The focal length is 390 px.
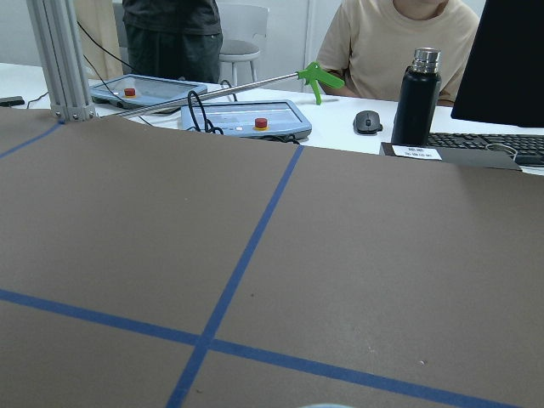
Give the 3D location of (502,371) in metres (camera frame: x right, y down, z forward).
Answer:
(0.166, 0.122, 0.282)

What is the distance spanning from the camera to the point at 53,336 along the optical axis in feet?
0.966

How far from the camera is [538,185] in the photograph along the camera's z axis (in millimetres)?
538

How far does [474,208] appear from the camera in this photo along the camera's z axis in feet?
1.568

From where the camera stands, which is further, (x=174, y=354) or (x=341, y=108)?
(x=341, y=108)

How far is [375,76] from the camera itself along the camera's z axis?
3.838ft

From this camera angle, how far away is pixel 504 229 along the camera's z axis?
0.439 meters

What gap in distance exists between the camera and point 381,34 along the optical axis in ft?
3.649

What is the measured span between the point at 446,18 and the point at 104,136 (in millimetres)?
955

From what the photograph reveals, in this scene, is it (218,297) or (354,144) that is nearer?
(218,297)

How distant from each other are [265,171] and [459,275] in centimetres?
28.1

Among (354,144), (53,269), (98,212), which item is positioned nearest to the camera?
(53,269)

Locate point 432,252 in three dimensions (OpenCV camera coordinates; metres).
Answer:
(0.164, 0.051, 0.401)

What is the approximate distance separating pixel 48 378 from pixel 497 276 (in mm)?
383

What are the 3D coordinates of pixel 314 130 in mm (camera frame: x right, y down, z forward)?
(104, -179, 974)

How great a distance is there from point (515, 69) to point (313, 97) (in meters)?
0.679

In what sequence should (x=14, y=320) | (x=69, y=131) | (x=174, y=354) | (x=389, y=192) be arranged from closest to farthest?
(x=174, y=354) → (x=14, y=320) → (x=389, y=192) → (x=69, y=131)

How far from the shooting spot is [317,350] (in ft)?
0.957

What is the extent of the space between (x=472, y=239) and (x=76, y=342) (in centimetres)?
39.0

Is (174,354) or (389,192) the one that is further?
(389,192)

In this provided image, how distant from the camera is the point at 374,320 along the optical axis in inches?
12.55

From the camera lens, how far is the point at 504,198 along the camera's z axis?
503 mm

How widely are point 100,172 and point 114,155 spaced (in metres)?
0.051
